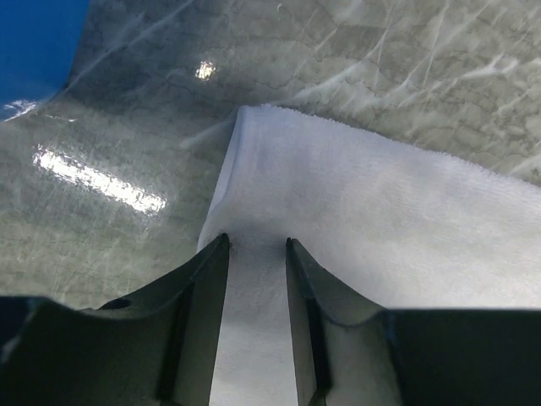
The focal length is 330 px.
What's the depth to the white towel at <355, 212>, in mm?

151 millimetres or so.

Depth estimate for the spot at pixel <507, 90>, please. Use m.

About 0.151 metres from the camera.

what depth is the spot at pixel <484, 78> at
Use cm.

Depth: 14.8 centimetres.

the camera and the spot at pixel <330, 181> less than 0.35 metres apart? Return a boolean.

true

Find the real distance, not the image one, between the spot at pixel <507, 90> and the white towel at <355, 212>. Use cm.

About 9.0 centimetres.

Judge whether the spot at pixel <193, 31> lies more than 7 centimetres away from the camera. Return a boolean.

true

